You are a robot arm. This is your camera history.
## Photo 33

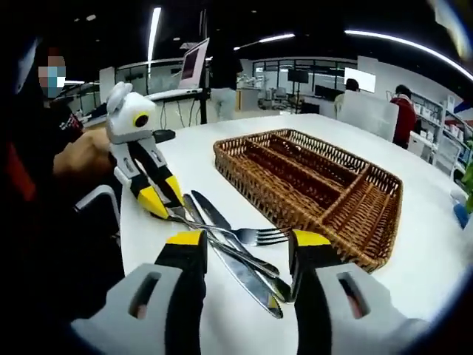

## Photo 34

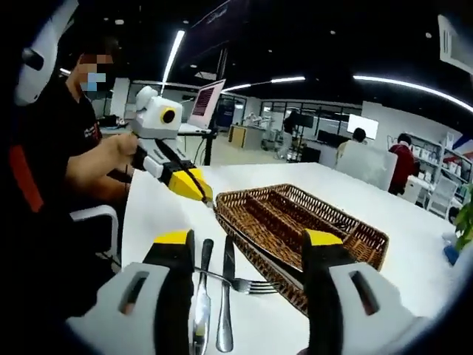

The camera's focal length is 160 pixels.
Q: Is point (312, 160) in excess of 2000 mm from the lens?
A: Yes
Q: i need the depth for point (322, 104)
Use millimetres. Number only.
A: 4846
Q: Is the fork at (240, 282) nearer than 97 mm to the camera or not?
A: No
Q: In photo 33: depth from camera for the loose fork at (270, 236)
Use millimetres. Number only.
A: 185
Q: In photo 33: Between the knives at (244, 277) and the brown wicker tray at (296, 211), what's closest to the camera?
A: knives
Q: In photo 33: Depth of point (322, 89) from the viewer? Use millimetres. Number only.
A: 3857
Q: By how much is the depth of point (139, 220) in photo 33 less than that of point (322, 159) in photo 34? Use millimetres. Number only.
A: 3737
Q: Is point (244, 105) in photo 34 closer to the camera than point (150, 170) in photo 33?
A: No
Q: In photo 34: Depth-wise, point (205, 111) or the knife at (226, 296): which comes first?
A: knife at (226, 296)
